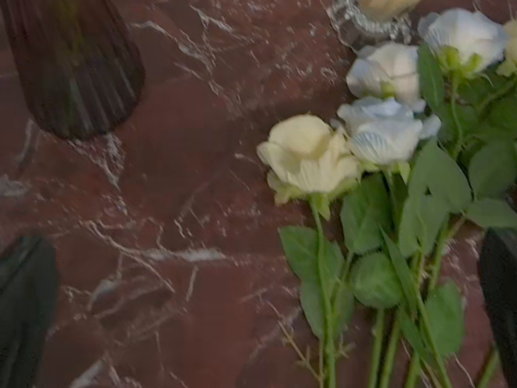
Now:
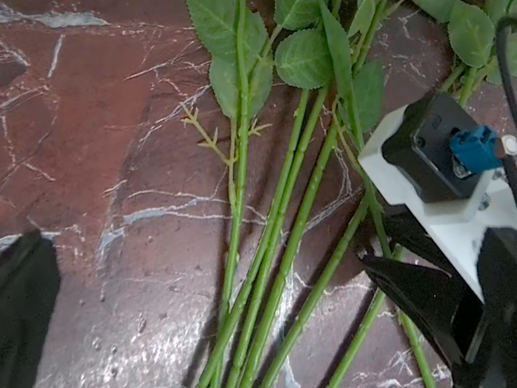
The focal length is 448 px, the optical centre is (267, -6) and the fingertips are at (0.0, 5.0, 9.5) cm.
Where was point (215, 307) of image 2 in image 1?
out of view
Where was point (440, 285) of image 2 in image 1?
out of view
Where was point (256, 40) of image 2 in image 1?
[334, 265]
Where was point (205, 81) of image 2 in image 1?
[297, 304]
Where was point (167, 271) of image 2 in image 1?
out of view
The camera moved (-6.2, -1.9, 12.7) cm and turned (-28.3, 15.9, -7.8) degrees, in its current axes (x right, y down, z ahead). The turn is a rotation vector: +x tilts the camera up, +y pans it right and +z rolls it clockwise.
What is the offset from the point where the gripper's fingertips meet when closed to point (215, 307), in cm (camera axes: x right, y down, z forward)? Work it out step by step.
Same point in image 1: out of view, so can't triangulate
Depth ≈ 24.6 cm
Right of the camera ≈ -2.9 cm
Down from the camera ≈ 16.1 cm
From the fingertips = (right, down, depth) − fingertips = (-2.9, 16.1, 24.6) − (0.0, 5.0, 9.5) = (-2.9, 11.1, 15.1) cm
Would closing now pinch that exact spot? no
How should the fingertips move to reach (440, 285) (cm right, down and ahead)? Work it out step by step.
Same point in image 1: out of view, so can't triangulate
Depth ≈ 21.6 cm
Right of the camera ≈ 8.3 cm
Down from the camera ≈ 13.2 cm
From the fingertips = (right, down, depth) − fingertips = (8.3, 13.2, 21.6) − (0.0, 5.0, 9.5) = (8.3, 8.2, 12.1) cm
Would closing now pinch that exact spot? no
